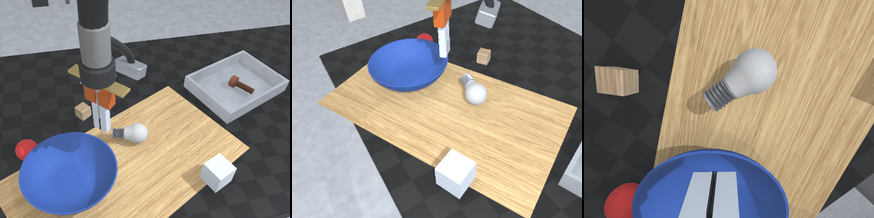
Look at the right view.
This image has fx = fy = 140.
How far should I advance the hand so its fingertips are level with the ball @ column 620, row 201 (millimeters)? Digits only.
46
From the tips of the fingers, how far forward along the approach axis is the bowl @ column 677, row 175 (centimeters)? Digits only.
7.2
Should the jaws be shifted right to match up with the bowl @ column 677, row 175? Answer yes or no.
No.
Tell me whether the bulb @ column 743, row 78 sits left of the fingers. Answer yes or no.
No.
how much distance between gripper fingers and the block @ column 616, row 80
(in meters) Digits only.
0.132
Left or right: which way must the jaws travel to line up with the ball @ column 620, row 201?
left
